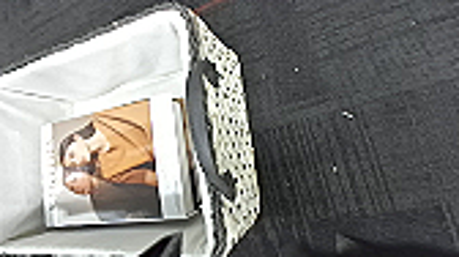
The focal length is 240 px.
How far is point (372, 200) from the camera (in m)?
0.33
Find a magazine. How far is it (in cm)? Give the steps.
Pixel: (116, 157)
Edge pixels: (113, 107), (121, 219)
Apparent span = √((121 − 113)² + (219 − 107)²) = 112 px
True span ≈ 16.6 cm
Distance from the camera = focal length × true span ÷ apparent span = 240 × 16.6 ÷ 112 = 35.6 cm
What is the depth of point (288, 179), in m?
0.37
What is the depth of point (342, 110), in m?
0.35
